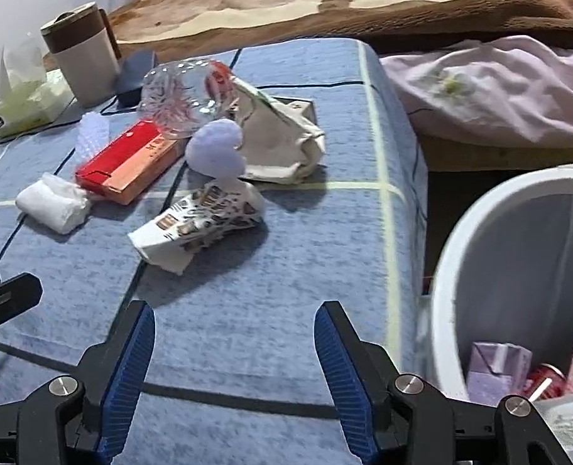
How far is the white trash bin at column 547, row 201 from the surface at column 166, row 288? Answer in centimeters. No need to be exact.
Around 27 cm.

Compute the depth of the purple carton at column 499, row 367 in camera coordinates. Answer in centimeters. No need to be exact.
Approximately 21 cm.

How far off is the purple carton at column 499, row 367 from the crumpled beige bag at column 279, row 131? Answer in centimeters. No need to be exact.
Around 23 cm.

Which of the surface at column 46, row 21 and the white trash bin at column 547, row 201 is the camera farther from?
The surface at column 46, row 21 is deeper.

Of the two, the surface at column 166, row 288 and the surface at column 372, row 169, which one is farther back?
The surface at column 372, row 169, I'd say.

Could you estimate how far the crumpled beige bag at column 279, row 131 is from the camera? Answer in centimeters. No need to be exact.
27 cm.

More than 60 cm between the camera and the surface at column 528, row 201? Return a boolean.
False

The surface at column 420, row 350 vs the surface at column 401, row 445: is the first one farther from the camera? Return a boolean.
True

